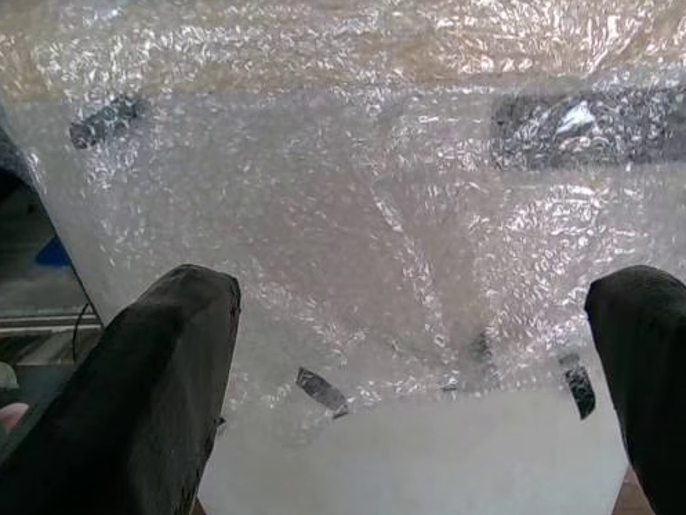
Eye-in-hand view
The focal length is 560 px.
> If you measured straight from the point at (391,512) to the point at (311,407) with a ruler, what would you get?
I get 0.243 metres.
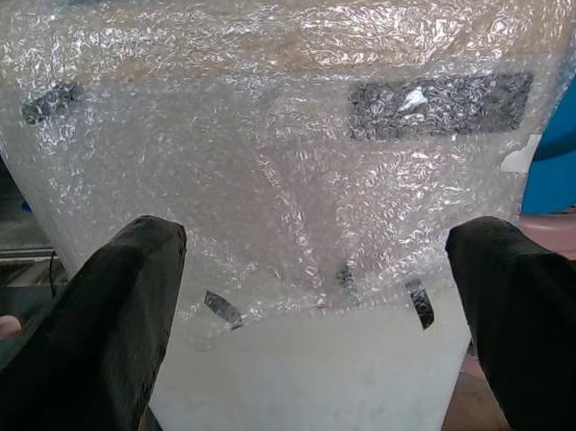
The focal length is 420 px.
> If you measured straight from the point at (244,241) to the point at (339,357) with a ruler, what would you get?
I get 0.224 metres.
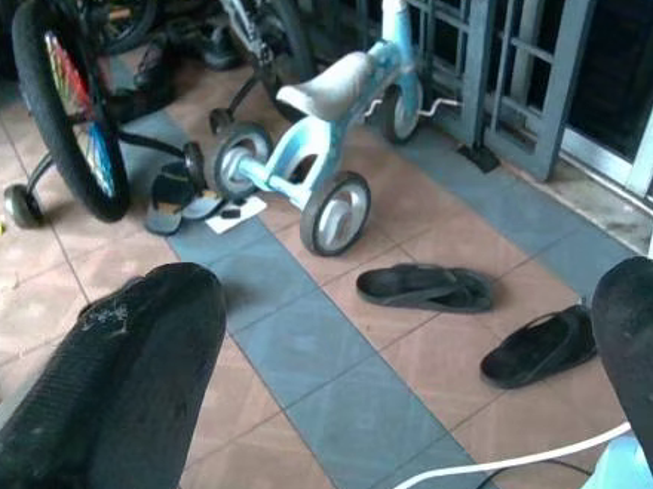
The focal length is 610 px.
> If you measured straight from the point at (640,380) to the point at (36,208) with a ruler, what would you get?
I get 1.362 metres.
